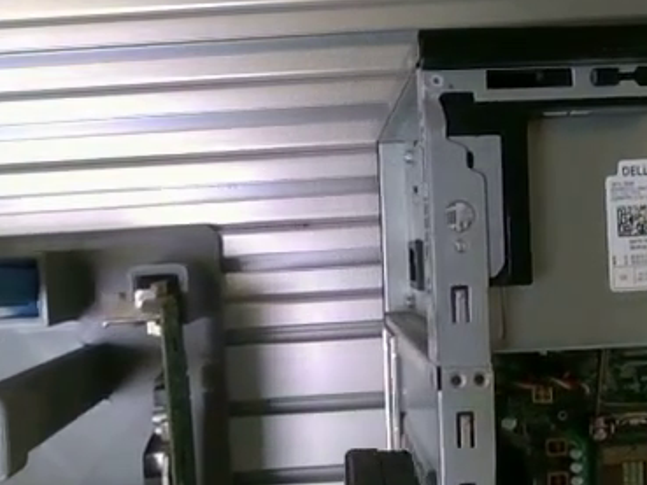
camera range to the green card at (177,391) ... 0.313 m
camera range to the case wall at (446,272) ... 0.206 m
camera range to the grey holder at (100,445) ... 0.368 m
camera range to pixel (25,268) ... 0.330 m
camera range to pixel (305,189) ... 0.376 m
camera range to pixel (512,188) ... 0.208 m
